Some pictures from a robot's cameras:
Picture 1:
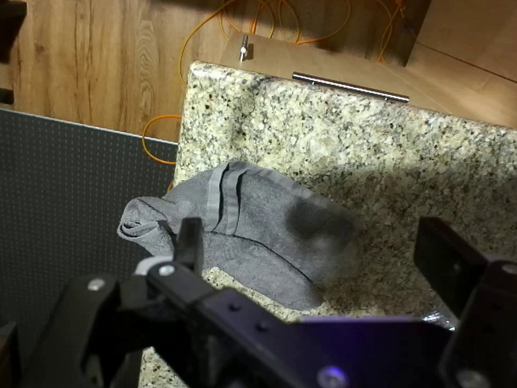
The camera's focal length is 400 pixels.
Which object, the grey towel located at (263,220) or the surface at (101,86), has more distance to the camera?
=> surface at (101,86)
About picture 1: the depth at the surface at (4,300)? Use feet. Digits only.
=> 6.1
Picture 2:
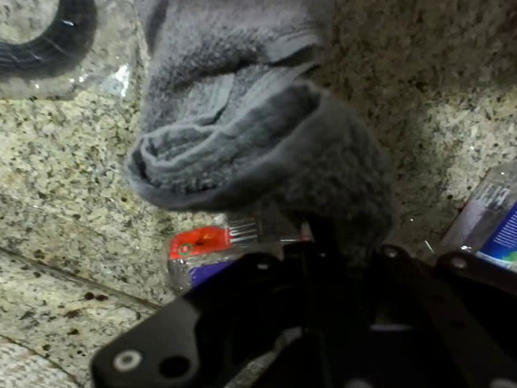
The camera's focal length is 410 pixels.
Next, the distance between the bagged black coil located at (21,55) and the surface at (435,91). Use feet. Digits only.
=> 1.3
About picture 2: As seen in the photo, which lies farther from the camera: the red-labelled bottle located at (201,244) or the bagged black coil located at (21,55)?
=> red-labelled bottle
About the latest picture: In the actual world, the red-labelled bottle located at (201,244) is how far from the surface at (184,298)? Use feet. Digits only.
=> 1.1
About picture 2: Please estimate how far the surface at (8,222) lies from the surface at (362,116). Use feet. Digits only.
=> 1.2
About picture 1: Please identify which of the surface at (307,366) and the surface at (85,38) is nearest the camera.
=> surface at (307,366)
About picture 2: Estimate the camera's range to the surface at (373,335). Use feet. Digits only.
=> 0.3
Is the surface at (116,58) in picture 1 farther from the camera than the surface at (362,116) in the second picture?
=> Yes.
